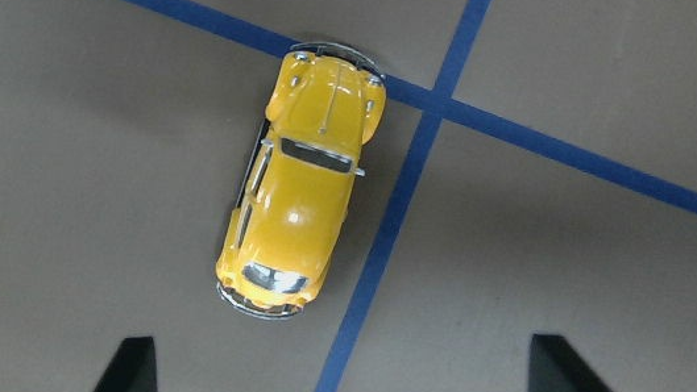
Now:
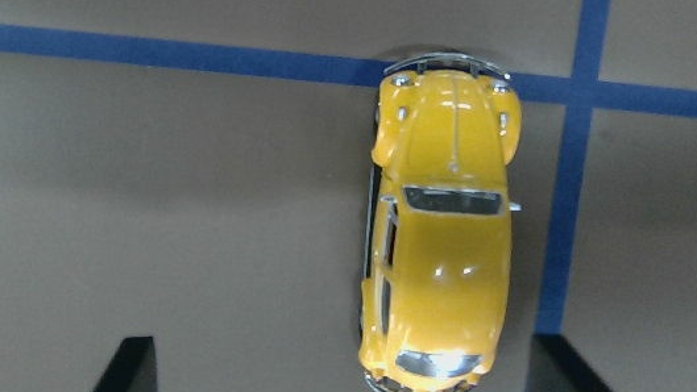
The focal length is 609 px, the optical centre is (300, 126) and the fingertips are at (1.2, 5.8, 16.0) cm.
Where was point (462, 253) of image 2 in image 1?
[312, 196]
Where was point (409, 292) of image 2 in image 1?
[265, 218]
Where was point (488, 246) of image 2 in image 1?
[333, 196]
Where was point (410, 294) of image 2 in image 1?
[265, 220]
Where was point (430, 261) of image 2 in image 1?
[286, 197]
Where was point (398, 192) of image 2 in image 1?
[276, 140]
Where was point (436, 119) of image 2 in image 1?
[319, 92]
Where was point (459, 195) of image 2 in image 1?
[321, 153]
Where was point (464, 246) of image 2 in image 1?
[315, 191]
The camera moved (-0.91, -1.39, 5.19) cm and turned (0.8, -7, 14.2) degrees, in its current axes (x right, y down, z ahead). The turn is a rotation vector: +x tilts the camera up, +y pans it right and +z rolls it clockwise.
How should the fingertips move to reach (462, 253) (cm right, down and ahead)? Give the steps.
Match in image 1: (312, 196)
Lens distortion: small
With the camera's turn undone = (312, 196) rotated by (-0.8, 7, -14.2) degrees = (404, 191)
Shift in y = 191 - 253 = -62 px
Pixels from centre = 191 - 126 = 65 px
Depth = (focal length * move down - pixels from centre * move ahead) / shift = (609 * (-1.39) - 65 * 5.19) / (-62) = (-846.51 - 337.35) / (-62) = -1183.86 / (-62) = 19.1 cm
Right of the camera = (x - centre x) * depth / focal length = (462 - 300) * 19.1 / 609 = 5.1 cm
Down from the camera = (y - centre y) * depth / focal length = (253 - 126) * 19.1 / 609 = 4.0 cm
Offset = (right, down, depth) - fingertips = (5.1, 4.0, 19.1) - (1.2, 5.8, 16.0) = (3.9, -1.8, 3.1) cm
Between the fingers? no
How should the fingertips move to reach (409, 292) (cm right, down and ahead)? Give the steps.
Match in image 1: (265, 218)
Lens distortion: small
With the camera's turn undone = (265, 218) rotated by (-0.8, 7, -14.2) degrees = (364, 224)
Shift in y = 224 - 292 = -68 px
Pixels from centre = 224 - 126 = 98 px
Depth = (focal length * move down - pixels from centre * move ahead) / shift = (609 * (-1.39) - 98 * 5.19) / (-68) = (-846.51 - 508.62) / (-68) = -1355.13 / (-68) = 19.9 cm
Right of the camera = (x - centre x) * depth / focal length = (409 - 300) * 19.9 / 609 = 3.6 cm
Down from the camera = (y - centre y) * depth / focal length = (292 - 126) * 19.9 / 609 = 5.4 cm
Offset = (right, down, depth) - fingertips = (3.6, 5.4, 19.9) - (1.2, 5.8, 16.0) = (2.4, -0.4, 3.9) cm
Between the fingers? no
